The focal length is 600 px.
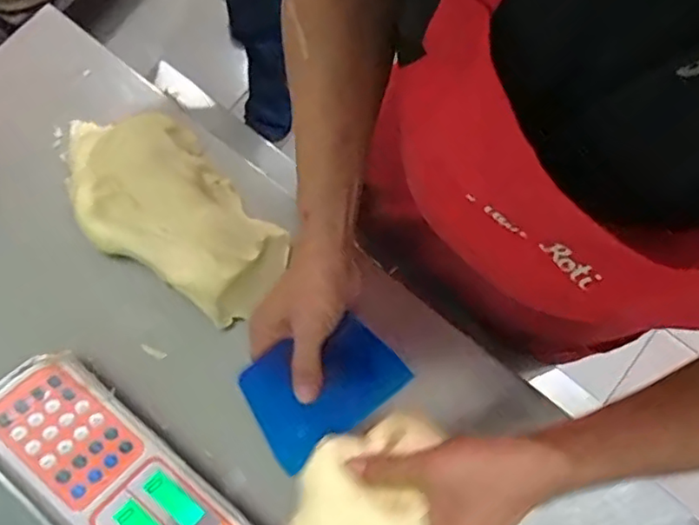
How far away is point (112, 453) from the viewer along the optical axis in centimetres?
51.9

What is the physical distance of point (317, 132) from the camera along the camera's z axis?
47.7 centimetres

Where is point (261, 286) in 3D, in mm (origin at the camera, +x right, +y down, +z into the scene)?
(-89, 24, 598)

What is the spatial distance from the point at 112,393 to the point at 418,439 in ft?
0.97

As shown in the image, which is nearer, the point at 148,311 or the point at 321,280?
the point at 321,280

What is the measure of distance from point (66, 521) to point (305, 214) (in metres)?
0.32

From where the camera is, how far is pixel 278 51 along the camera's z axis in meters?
1.25

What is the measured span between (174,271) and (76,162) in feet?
0.53

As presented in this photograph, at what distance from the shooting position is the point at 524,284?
0.45m

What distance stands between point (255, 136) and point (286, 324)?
1063 millimetres

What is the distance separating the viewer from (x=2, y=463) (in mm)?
479

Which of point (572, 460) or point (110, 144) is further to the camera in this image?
point (110, 144)

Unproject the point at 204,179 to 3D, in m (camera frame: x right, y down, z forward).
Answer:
(-0.148, -0.085, 0.606)

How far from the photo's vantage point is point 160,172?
1.955 feet

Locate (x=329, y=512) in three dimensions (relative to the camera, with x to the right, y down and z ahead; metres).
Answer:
(-0.015, 0.179, 0.427)

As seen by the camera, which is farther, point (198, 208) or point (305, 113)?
point (198, 208)

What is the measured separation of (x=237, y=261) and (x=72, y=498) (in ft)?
0.81

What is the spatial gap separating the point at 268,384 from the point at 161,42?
1.34 m

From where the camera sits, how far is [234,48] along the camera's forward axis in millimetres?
1648

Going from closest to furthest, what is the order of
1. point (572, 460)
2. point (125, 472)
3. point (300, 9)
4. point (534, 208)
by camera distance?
point (534, 208) → point (572, 460) → point (300, 9) → point (125, 472)

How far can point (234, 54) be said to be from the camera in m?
1.65

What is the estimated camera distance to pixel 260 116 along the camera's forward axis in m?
1.50

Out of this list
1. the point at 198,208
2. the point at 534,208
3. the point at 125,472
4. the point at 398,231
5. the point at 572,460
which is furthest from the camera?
the point at 398,231
